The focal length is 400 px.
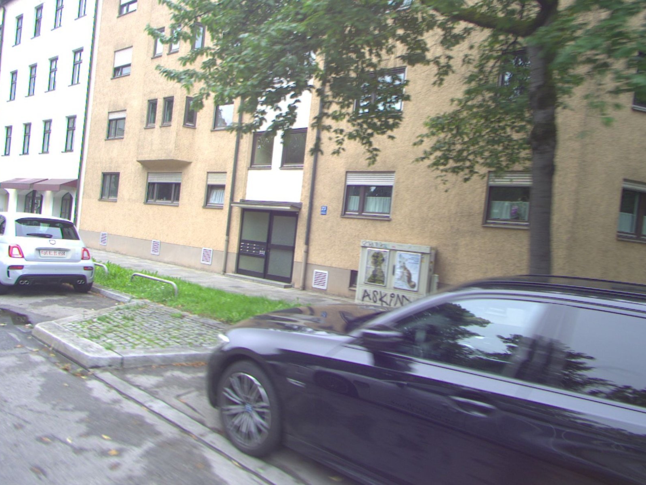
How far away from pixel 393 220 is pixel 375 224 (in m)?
0.54

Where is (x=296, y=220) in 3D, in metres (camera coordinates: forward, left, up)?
(12.65, 0.81, 0.66)

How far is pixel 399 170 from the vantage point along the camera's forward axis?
10.7 m

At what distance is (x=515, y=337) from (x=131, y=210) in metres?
17.7

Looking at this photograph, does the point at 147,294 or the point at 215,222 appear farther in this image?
the point at 215,222

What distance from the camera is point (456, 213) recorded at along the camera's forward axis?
978 cm

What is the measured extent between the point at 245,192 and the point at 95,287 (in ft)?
20.9

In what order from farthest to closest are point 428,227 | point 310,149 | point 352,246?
1. point 352,246
2. point 428,227
3. point 310,149

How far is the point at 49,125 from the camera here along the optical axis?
23365mm

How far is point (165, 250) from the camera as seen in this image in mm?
16178

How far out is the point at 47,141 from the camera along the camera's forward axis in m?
23.5

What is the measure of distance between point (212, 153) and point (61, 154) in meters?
12.0

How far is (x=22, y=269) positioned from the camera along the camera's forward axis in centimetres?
724

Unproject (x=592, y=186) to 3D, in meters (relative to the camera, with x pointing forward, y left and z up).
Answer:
(8.46, -5.79, 1.16)

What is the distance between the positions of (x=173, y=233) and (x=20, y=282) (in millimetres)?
8793

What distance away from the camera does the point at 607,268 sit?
28.1 ft

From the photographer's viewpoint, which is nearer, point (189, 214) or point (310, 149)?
point (310, 149)

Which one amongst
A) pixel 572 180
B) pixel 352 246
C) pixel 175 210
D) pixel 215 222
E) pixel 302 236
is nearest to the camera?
pixel 572 180

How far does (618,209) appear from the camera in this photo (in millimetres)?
8555

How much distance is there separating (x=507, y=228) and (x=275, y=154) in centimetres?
767

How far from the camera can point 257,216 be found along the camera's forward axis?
44.7 ft

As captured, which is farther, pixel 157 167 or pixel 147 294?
pixel 157 167

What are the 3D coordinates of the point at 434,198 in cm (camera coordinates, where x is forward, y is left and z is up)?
(1014, -284, 109)
